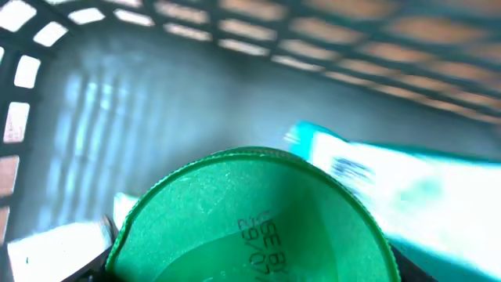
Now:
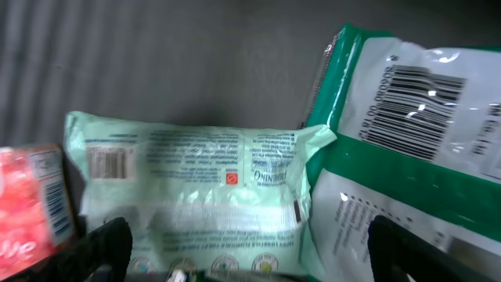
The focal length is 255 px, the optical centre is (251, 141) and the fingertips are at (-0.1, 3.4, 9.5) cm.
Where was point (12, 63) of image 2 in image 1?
[78, 163]
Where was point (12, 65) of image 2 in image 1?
[78, 165]
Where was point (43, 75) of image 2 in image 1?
[98, 169]
